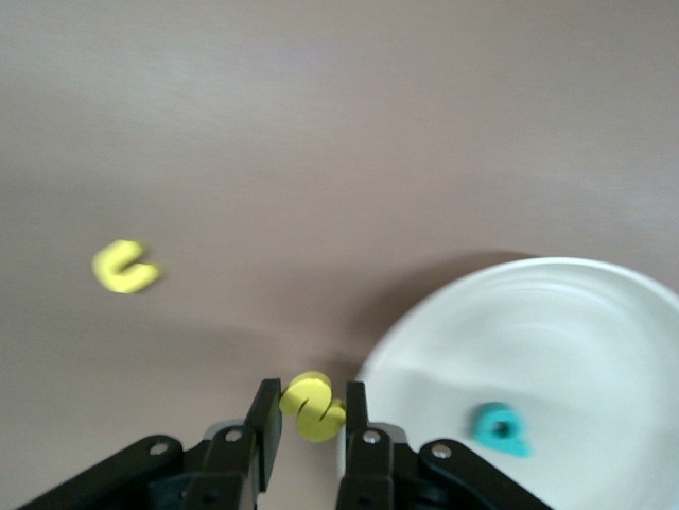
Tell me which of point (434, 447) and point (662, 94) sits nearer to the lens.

Comparing point (434, 447) and point (662, 94), the smaller distance from the camera belongs to point (434, 447).

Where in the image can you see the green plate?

I can't answer that: there isn't a green plate in the photo.

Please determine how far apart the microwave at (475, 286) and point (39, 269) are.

I don't see any microwave in this image.

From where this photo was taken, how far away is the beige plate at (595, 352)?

In camera coordinates, the beige plate at (595, 352) has a depth of 219 mm.

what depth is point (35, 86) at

The distance from the camera to point (35, 86) is 202 mm.

